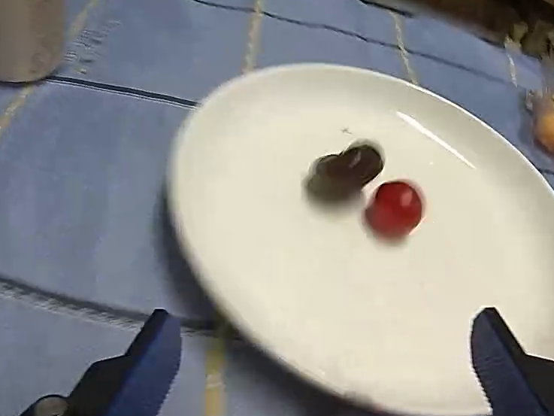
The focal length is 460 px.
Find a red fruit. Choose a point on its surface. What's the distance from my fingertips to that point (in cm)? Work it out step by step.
Where the fingertips would meet: pixel (326, 313), depth ≈ 13.1 cm
Red fruit: pixel (394, 208), depth ≈ 25.9 cm
Forward = object depth - fingertip depth = 25.9 - 13.1 = 12.8 cm
Right of the fingertips ≈ 3.8 cm
Down from the fingertips ≈ -2.6 cm
Distance = sqrt(forward^2 + right^2 + down^2) = sqrt(12.8^2 + 3.8^2 + (-2.6)^2) = 13.6 cm
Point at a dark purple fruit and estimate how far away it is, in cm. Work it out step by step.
Pixel: (343, 168)
Edges: (306, 190), (382, 159)
Span in pixels = sqrt((382 - 306)^2 + (190 - 159)^2) = 82 px
Actual span ≈ 5.1 cm
Distance from the camera = focal length * actual span / span in pixels = 460 * 5.1 / 82 = 28.6 cm
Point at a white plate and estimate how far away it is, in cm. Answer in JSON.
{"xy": [425, 320], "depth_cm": 23.9}
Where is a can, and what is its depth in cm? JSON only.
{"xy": [23, 13], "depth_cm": 23.3}
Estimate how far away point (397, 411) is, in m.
0.164
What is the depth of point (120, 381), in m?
0.083
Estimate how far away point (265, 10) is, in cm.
44.0
